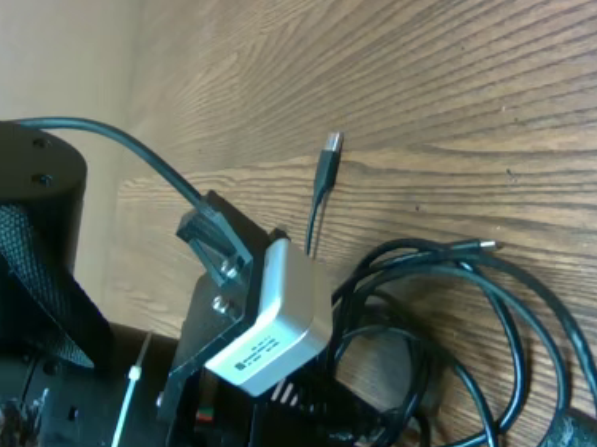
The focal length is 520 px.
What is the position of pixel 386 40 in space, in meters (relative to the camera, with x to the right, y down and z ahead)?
(0.055, -0.114, 0.326)

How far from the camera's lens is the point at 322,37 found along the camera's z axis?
1.291ft

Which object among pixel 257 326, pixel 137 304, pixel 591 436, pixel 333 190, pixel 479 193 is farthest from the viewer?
pixel 137 304

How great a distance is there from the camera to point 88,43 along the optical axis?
916 mm

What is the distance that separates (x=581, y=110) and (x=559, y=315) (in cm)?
8.4

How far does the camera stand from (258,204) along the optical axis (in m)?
0.444

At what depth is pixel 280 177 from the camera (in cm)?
41.7

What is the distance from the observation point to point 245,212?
1.521 feet

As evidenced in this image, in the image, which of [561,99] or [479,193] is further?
[479,193]

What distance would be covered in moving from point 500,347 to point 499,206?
2.52 inches

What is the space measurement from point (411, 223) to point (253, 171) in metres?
0.207

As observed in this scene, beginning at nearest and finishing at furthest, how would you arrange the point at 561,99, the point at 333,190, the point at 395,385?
the point at 561,99 → the point at 395,385 → the point at 333,190

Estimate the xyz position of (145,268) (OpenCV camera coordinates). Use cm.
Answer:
(-20.9, 6.1, 70.7)

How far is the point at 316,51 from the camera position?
39.7cm

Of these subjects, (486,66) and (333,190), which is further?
(333,190)

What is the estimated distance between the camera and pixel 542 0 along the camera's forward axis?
0.770 feet

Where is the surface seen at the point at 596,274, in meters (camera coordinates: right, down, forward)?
(0.114, 0.020, 0.197)

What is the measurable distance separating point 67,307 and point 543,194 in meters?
0.194

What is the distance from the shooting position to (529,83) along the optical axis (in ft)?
0.768

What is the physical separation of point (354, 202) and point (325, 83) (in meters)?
0.103

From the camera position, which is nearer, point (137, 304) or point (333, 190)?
point (333, 190)

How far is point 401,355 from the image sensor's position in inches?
10.90

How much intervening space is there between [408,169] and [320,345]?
0.505 feet
